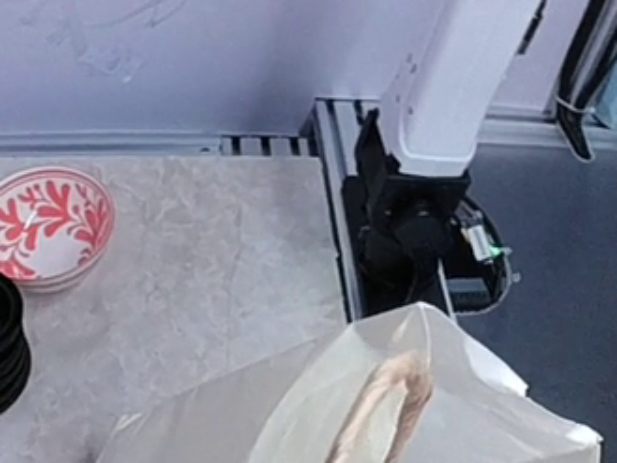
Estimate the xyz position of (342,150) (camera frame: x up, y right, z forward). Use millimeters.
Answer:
(80, 34, 656)

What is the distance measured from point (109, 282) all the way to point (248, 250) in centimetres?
12.0

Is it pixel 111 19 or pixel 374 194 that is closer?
pixel 374 194

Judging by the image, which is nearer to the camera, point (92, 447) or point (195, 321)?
point (92, 447)

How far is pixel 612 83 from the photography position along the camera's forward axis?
27.63 inches

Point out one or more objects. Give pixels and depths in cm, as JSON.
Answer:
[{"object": "red-patterned bowl", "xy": [42, 225], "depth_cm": 52.4}]

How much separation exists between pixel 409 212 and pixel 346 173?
0.652ft

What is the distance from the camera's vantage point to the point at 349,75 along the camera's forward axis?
0.686 metres

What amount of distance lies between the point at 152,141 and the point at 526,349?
41.4 cm

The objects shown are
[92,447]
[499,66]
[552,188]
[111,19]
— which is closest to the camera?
[499,66]

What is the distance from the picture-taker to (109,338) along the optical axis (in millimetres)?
491

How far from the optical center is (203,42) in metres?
0.626

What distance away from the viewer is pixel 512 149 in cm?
69.1

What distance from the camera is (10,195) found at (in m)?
0.506

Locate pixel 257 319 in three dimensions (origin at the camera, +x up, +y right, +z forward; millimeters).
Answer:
(-70, -40, 520)

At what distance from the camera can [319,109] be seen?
0.692 meters

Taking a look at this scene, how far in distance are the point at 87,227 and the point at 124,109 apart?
0.642 ft

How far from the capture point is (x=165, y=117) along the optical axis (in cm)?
68.9
